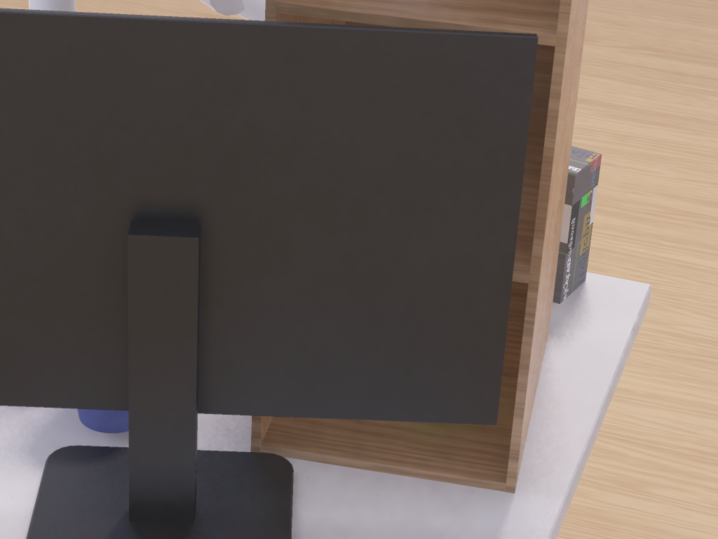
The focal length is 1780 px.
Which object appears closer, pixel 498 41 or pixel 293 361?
pixel 498 41

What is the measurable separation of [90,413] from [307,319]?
0.952 feet

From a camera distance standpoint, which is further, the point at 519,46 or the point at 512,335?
the point at 512,335

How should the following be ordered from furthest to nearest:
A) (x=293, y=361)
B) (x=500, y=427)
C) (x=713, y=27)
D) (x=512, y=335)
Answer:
(x=713, y=27)
(x=512, y=335)
(x=500, y=427)
(x=293, y=361)

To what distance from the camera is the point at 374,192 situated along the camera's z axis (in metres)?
1.391

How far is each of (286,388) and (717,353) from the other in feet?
5.914

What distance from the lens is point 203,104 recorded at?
135.5 centimetres

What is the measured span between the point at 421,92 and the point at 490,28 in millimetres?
90

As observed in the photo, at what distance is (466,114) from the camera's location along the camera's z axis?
1362 millimetres

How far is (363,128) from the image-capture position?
1366 millimetres

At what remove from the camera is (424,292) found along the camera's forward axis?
1.432 m

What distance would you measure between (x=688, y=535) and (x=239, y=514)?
1283mm

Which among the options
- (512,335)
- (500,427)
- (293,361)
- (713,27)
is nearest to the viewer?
(293,361)

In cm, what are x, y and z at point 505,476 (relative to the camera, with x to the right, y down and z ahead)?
(13.1, 18.5, 159.4)

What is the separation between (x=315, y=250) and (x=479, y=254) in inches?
5.16

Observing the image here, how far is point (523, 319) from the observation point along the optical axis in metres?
1.856

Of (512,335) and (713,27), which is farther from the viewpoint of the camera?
(713,27)

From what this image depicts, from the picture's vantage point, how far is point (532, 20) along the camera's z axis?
1.419m

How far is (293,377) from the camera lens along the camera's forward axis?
1.467 meters

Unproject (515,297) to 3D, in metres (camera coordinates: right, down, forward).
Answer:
(0.162, 0.029, 1.848)

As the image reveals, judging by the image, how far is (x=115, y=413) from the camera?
1623mm

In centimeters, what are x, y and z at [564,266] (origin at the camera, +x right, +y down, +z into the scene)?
(21.8, -0.3, 188.8)

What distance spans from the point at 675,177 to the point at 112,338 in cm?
253.4
